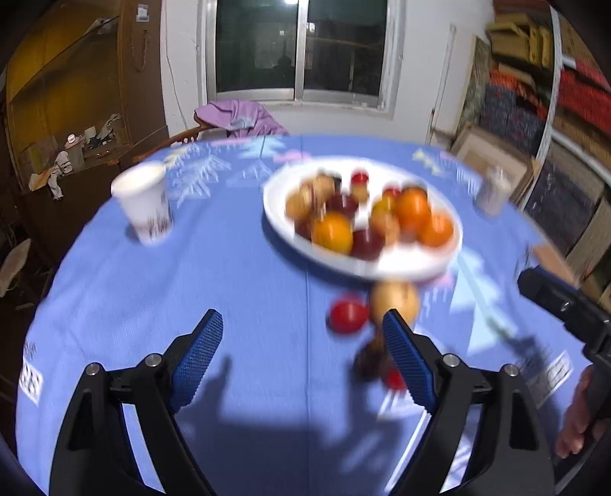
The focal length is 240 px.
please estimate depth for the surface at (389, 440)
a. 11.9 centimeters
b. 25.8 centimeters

a

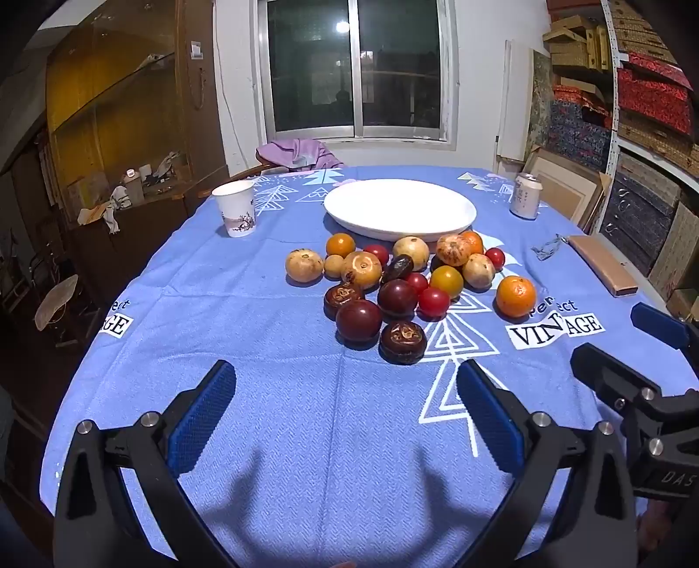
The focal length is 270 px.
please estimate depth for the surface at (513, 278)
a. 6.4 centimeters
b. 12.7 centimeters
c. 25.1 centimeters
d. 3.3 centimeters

c

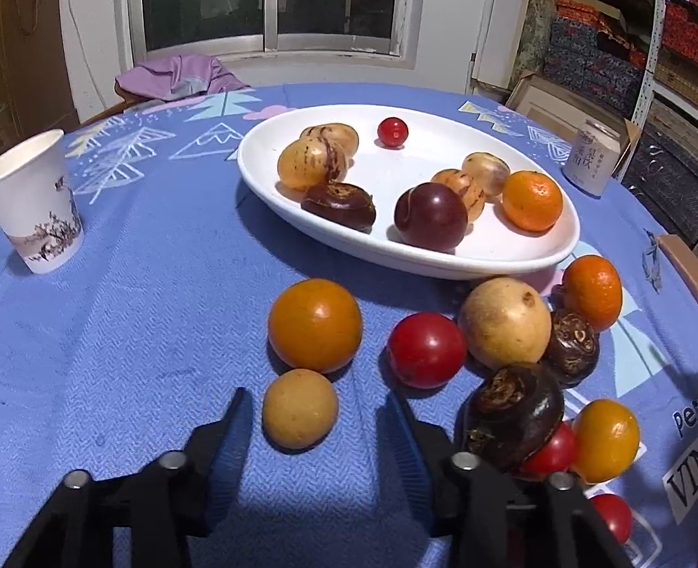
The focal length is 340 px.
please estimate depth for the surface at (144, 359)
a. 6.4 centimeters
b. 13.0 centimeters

b

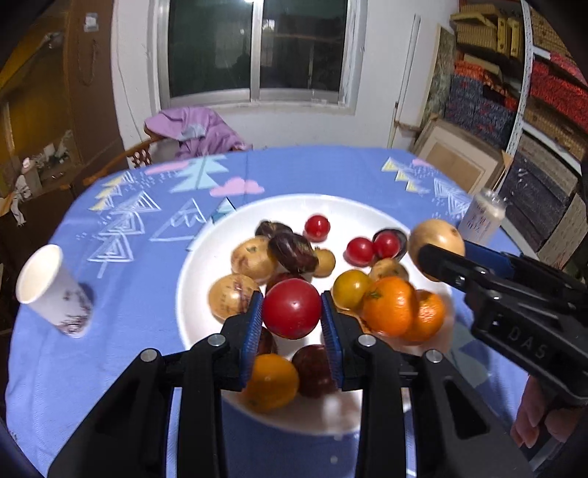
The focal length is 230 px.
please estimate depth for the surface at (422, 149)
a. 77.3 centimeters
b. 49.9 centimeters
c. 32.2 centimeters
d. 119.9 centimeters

d

